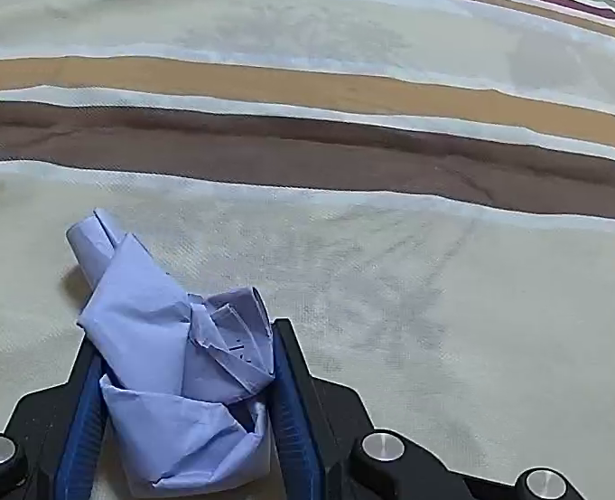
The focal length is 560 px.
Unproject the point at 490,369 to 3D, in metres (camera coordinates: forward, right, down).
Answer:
(0.138, 0.049, 0.031)

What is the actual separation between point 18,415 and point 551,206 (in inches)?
6.56

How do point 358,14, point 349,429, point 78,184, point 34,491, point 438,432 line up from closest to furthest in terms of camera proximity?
point 34,491 < point 349,429 < point 438,432 < point 78,184 < point 358,14

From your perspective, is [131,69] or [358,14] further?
[358,14]

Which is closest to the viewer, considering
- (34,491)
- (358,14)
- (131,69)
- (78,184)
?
(34,491)

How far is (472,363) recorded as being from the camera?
13.8cm

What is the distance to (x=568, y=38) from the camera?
249 millimetres

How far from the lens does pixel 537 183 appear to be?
0.181 metres

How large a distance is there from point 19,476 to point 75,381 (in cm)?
2.7

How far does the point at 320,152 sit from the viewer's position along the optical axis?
173 millimetres

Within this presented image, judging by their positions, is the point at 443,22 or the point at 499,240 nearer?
the point at 499,240

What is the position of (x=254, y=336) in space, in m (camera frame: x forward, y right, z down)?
(0.113, -0.011, 0.018)

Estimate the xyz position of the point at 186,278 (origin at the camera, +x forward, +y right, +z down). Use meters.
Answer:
(0.140, -0.031, 0.007)

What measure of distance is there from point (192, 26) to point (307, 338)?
0.451 ft

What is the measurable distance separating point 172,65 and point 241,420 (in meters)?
0.134

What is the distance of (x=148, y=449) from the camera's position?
98mm

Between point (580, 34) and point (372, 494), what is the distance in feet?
0.882

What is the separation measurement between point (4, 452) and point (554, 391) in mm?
130

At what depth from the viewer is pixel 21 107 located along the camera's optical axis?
166 millimetres

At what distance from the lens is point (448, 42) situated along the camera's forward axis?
225mm

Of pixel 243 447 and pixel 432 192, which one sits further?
pixel 432 192

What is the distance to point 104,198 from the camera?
15.0 cm

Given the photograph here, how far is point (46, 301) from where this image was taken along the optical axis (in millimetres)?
128
